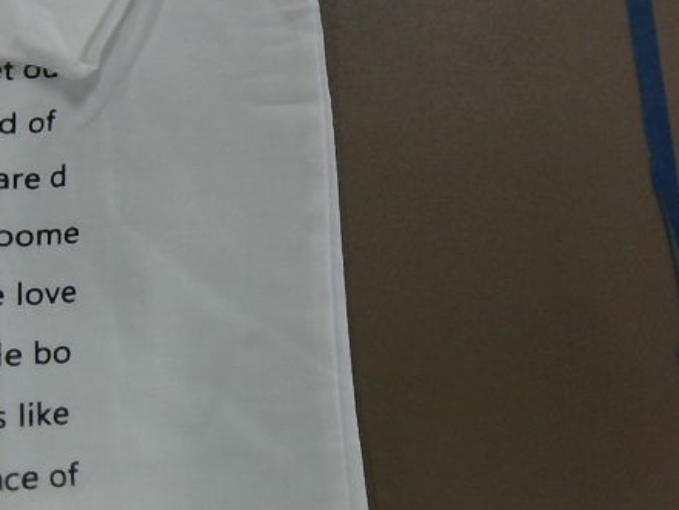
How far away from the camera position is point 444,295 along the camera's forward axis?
266mm

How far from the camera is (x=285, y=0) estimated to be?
285 mm

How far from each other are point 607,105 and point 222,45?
15.1 cm

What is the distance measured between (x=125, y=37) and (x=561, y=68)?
172 mm

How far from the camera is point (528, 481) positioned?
0.832ft

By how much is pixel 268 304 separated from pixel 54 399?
0.287 ft

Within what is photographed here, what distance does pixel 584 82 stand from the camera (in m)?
0.278

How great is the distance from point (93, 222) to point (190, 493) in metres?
0.109

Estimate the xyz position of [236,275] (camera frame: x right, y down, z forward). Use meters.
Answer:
(-0.039, 0.008, 0.268)

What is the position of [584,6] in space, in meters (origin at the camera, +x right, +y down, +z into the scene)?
(0.096, -0.097, 0.283)

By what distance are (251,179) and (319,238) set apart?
3.5cm

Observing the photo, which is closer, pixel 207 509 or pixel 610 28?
pixel 207 509

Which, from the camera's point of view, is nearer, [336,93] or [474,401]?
[474,401]

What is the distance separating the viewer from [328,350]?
0.262 metres

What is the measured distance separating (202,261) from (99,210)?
46mm

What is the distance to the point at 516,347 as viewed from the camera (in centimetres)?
26.2

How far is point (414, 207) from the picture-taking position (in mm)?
272

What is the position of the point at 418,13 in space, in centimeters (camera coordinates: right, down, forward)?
(3.1, -9.5, 28.5)

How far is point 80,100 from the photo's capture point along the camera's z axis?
28.2 cm

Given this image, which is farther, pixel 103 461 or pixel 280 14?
pixel 280 14

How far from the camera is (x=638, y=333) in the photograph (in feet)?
0.857
